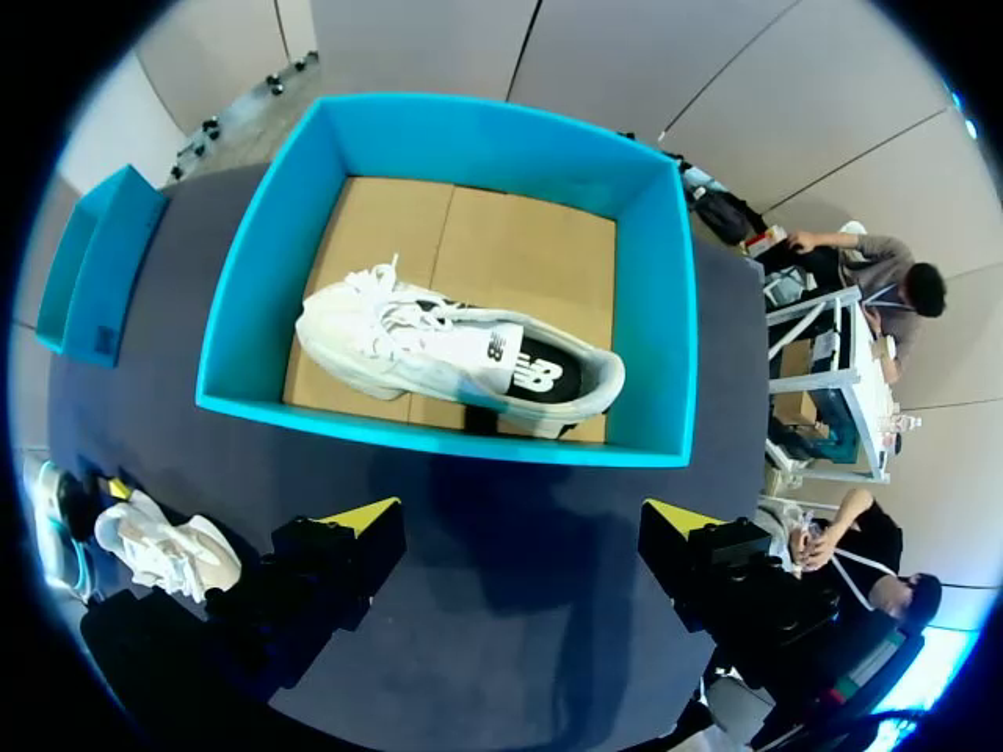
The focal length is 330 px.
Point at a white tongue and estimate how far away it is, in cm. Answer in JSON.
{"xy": [481, 348], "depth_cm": 23.4}
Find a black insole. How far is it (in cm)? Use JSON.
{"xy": [549, 372], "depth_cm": 29.8}
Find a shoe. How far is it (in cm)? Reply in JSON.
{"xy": [384, 336], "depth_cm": 22.8}
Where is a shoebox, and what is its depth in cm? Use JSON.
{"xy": [535, 160], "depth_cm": 29.3}
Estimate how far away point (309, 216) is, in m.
0.260
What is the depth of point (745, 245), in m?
1.519
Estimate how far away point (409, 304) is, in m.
0.239
